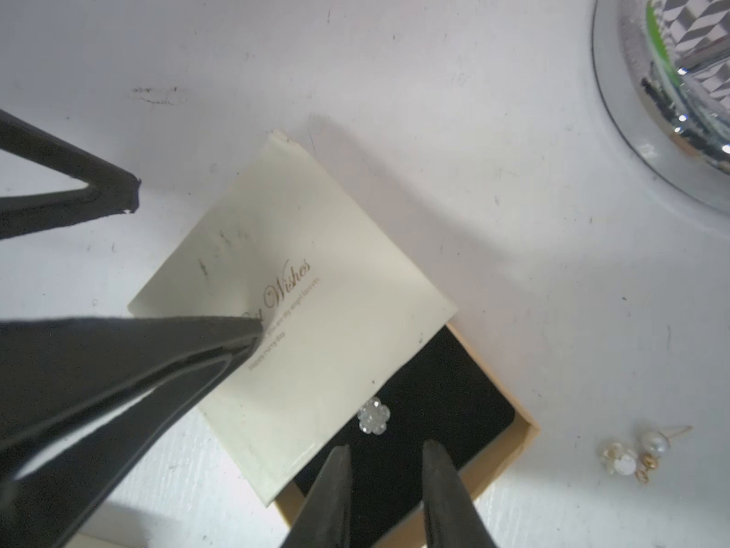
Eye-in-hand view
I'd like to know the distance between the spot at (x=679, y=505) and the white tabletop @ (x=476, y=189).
13.6 cm
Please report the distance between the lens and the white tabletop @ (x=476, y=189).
14.0 cm
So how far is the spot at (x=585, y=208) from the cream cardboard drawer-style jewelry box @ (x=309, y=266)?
11.7 cm
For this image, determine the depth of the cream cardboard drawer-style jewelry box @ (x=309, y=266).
11.2 cm
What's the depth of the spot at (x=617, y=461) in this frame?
12.0 cm
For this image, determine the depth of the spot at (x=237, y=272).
11.5 cm
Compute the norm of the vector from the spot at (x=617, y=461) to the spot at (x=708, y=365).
4.8 cm
